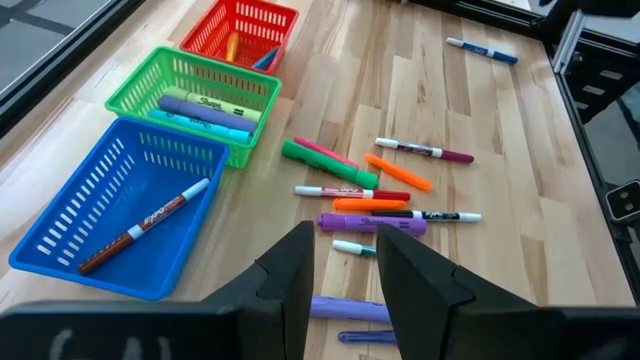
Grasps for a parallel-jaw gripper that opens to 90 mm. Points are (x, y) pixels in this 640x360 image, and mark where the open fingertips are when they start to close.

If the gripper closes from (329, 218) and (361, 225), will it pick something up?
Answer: No

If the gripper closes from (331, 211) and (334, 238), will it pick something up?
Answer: Yes

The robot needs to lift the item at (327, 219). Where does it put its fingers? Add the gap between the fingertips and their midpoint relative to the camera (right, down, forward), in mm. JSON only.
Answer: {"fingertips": [[346, 213], [347, 238]], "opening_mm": 31, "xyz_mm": [27, 46, 355]}

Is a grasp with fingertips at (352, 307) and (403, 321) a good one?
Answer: No

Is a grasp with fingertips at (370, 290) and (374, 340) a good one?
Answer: Yes

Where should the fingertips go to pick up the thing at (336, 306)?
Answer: [[349, 290], [349, 332]]

